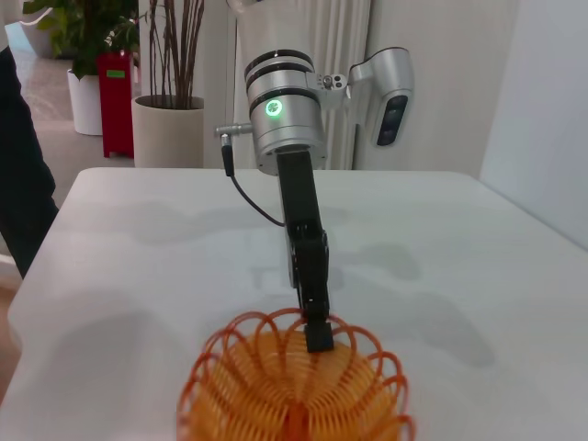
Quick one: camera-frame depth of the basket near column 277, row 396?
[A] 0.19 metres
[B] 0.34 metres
B
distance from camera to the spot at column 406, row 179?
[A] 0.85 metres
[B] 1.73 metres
A
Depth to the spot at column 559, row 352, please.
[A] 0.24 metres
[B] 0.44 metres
B
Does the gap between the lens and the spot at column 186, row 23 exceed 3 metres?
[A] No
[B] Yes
A
